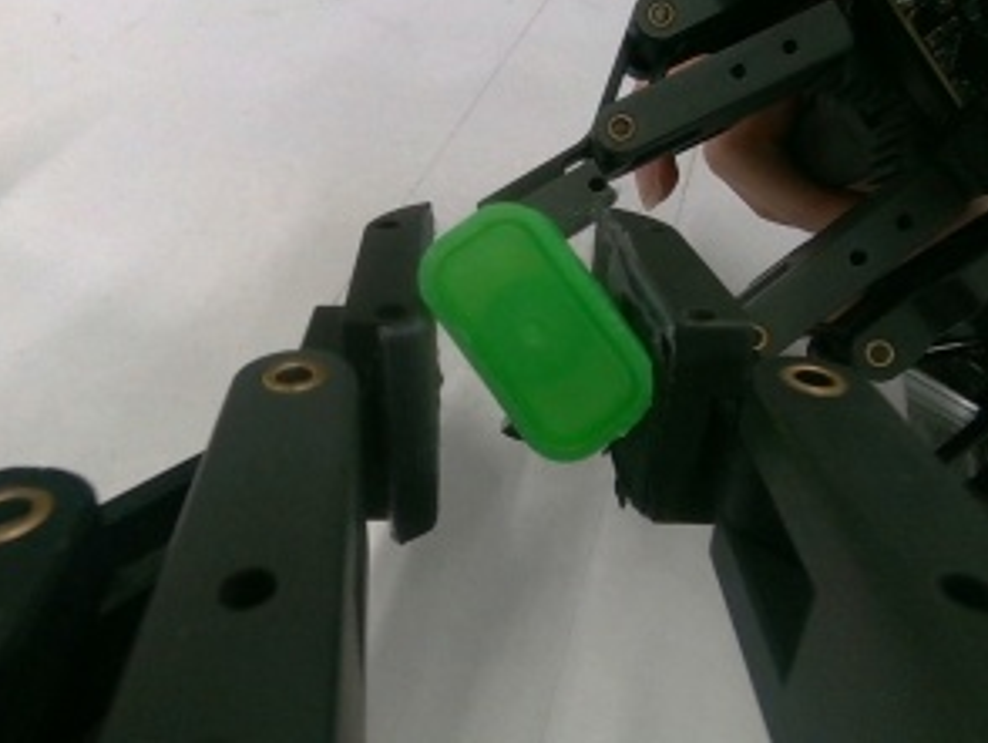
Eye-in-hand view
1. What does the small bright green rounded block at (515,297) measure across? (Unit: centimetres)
Probably around 1.7 centimetres.
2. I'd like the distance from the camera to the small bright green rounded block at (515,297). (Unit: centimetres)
It's about 8.6 centimetres away.
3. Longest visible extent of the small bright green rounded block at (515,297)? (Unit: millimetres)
I'd guess 31 millimetres.
